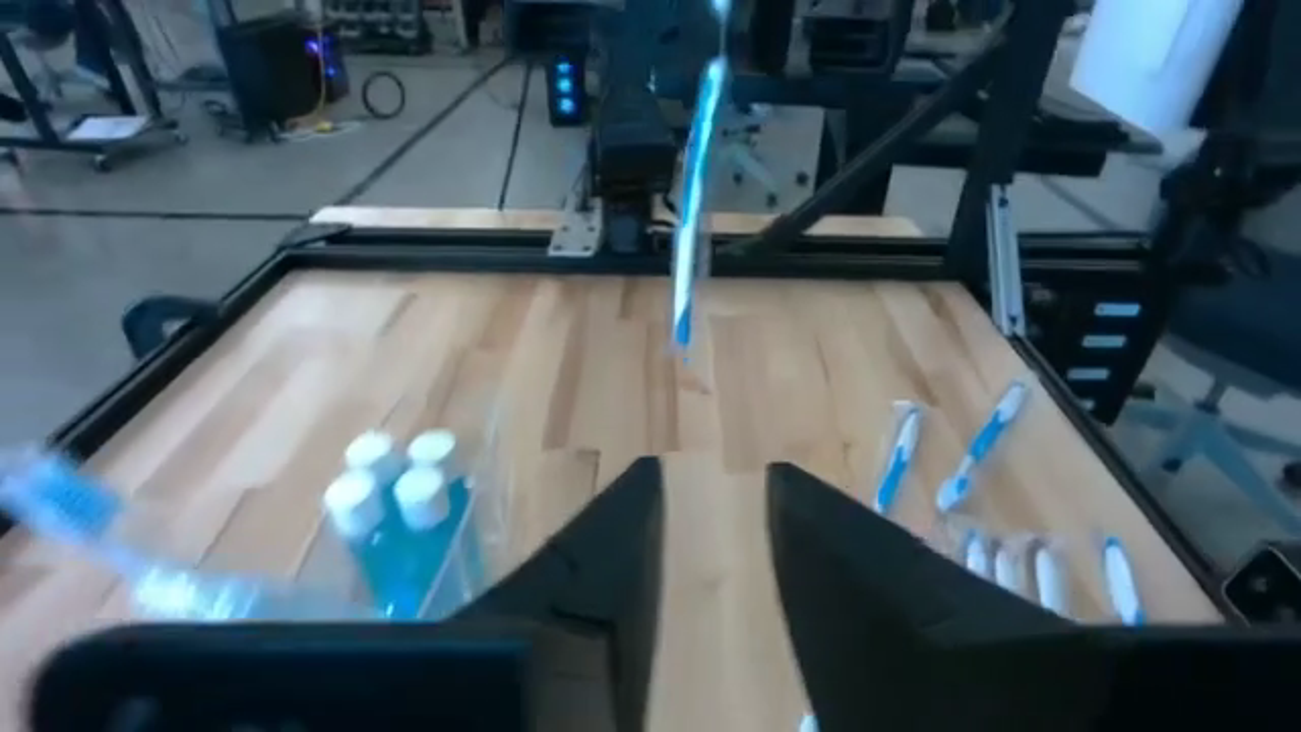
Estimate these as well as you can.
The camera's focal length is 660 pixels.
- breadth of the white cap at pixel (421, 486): 22 millimeters
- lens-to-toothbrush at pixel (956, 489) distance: 434 millimeters
